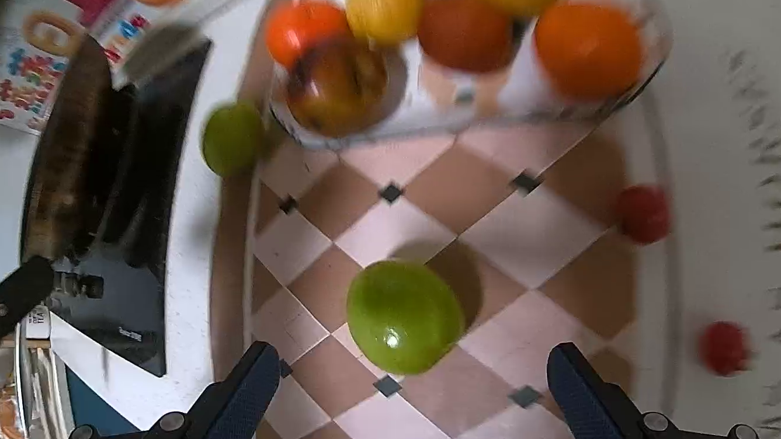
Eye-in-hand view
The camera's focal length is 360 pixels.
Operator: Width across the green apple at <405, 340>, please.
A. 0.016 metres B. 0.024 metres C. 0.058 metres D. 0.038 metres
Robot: C
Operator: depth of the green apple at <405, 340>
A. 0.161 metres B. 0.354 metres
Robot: A
